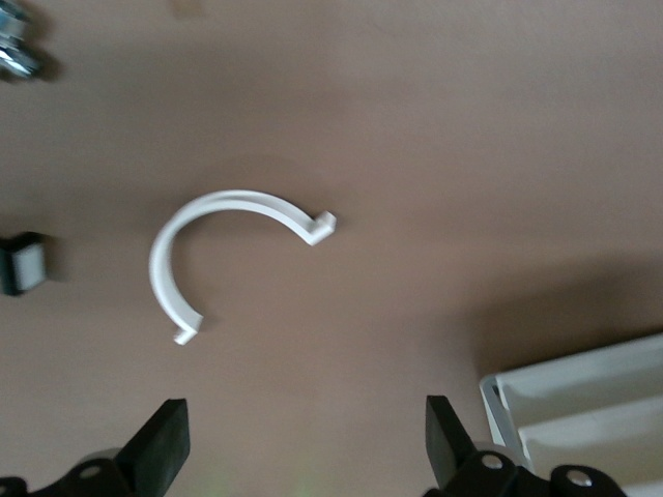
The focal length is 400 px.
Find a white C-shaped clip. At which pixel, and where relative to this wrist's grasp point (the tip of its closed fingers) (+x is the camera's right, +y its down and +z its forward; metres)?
[212, 205], offset (-0.090, -0.101, 0.164)

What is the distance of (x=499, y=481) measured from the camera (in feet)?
0.312

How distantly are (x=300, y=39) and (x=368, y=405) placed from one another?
1.275 feet

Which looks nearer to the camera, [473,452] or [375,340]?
[473,452]

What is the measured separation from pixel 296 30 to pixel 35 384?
464mm

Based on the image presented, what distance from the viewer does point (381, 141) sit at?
1.052ft

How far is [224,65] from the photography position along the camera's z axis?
0.291 metres

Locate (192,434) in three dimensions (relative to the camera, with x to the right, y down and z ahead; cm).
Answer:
(-17.6, 22.4, 49.3)

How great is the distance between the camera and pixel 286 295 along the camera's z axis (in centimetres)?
39.4

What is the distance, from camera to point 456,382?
0.459m

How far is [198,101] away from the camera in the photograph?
30.3 centimetres

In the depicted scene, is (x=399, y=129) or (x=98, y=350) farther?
(x=98, y=350)

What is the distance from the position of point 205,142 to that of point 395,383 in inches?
12.78

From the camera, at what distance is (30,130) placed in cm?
31.0

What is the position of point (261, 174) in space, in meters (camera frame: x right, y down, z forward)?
(-0.061, -0.065, 0.332)

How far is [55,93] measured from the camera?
29.7cm

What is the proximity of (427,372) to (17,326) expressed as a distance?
434 mm

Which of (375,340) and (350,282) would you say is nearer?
(350,282)
